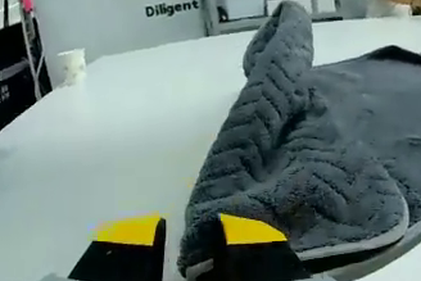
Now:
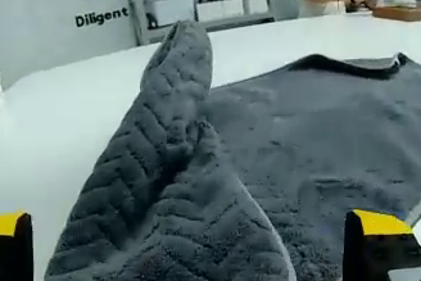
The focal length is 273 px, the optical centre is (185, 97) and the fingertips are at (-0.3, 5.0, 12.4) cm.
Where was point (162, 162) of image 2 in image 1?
[290, 110]
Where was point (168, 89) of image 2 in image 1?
[287, 51]
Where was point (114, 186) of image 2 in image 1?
[254, 124]
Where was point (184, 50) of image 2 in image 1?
[294, 23]
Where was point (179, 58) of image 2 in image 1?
[291, 29]
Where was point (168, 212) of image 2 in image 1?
[302, 147]
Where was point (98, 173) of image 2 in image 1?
[236, 115]
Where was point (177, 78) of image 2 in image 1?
[293, 45]
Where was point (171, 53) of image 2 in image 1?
[282, 25]
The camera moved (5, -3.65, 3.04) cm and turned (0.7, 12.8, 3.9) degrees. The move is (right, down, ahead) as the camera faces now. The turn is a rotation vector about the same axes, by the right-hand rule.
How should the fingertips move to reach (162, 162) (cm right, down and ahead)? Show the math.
In image 1: (290, 110)
Lens distortion: too large to triangulate
Depth by eye ≈ 18.2 cm
Right of the camera = (x − centre x) × depth / focal length = (162 − 185) × 18.2 / 273 = -1.5 cm
Down from the camera = (y − centre y) × depth / focal length = (162 − 97) × 18.2 / 273 = 4.3 cm
Offset = (right, down, depth) − fingertips = (-1.5, 4.3, 18.2) − (-0.3, 5.0, 12.4) = (-1.2, -0.7, 5.8) cm
Is that point where the fingertips would close? no
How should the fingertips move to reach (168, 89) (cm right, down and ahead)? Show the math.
In image 1: (287, 51)
Lens distortion: too large to triangulate
Depth by eye ≈ 22.2 cm
Right of the camera = (x − centre x) × depth / focal length = (168 − 185) × 22.2 / 273 = -1.4 cm
Down from the camera = (y − centre y) × depth / focal length = (89 − 97) × 22.2 / 273 = -0.7 cm
Offset = (right, down, depth) − fingertips = (-1.4, -0.7, 22.2) − (-0.3, 5.0, 12.4) = (-1.1, -5.7, 9.8) cm
Is that point where the fingertips would close? no
